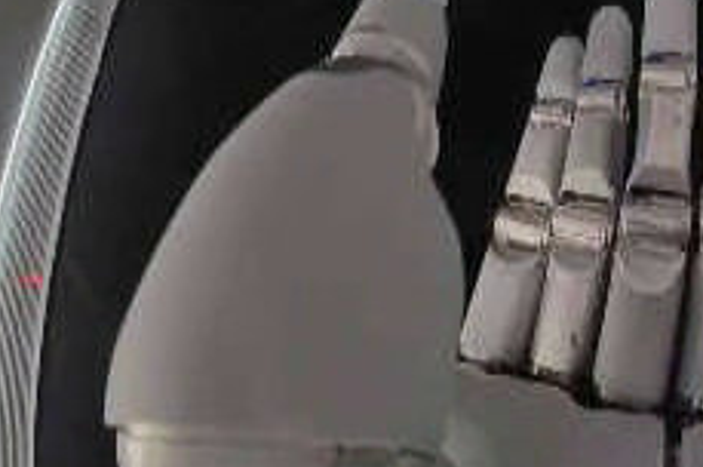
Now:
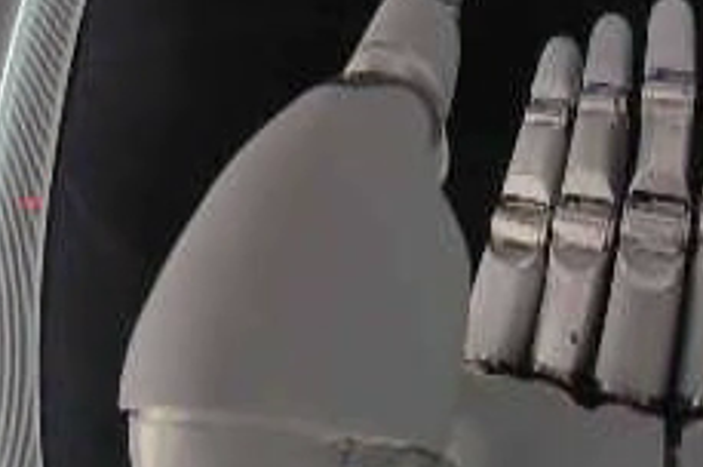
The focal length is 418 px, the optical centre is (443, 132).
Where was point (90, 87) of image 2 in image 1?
[94, 175]
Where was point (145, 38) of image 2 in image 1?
[150, 132]
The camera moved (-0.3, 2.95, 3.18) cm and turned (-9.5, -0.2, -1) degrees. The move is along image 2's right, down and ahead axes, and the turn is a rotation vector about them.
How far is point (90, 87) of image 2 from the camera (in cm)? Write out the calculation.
Same point in image 1: (94, 175)
Lens distortion: too large to triangulate
Depth ≈ 113.3 cm
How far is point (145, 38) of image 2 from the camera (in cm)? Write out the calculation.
Same point in image 1: (150, 132)
Lens distortion: too large to triangulate
Depth ≈ 104.7 cm
